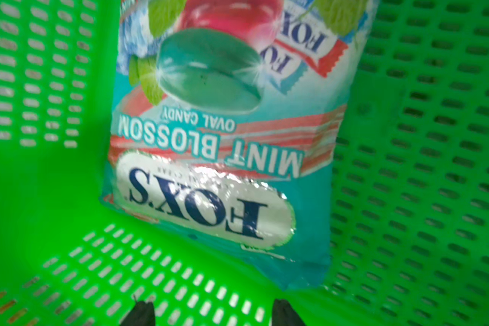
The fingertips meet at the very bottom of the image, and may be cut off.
Query: How far forward of the tool tip is the basket at (442,310), along the tool axis?
Result: 1.5 centimetres
Query: L/R offset to the basket at (442,310) from the tips?
Result: right by 10.5 centimetres
